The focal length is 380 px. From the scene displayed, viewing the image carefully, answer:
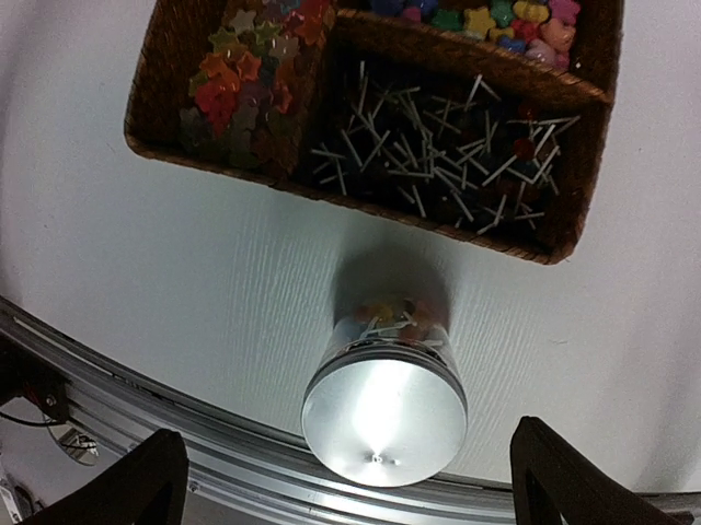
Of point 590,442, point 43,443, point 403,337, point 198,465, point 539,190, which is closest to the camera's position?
point 403,337

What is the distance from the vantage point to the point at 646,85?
0.202m

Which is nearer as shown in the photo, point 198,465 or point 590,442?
point 590,442

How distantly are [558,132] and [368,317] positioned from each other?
17.0 centimetres

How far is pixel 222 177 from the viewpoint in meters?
0.266

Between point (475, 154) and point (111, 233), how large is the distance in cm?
30.1

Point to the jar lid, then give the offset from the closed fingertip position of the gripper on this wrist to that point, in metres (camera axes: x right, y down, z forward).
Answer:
(383,410), offset (0.020, 0.019, 0.077)

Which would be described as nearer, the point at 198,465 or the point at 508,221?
the point at 508,221

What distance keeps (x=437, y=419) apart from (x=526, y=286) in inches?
5.31

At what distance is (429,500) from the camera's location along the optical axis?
296 millimetres

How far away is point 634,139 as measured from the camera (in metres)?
0.214

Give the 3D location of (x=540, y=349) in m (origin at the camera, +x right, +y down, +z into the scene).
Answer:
(0.154, 0.067, 0.260)

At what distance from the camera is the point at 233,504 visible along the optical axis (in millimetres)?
324

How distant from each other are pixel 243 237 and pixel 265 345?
0.285ft

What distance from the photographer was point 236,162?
23.7 cm

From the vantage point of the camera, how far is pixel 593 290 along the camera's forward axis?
0.244m

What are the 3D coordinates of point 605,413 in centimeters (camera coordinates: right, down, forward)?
(23.6, 13.6, 26.4)

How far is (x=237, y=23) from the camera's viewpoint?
231 millimetres

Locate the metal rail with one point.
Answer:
(164, 421)
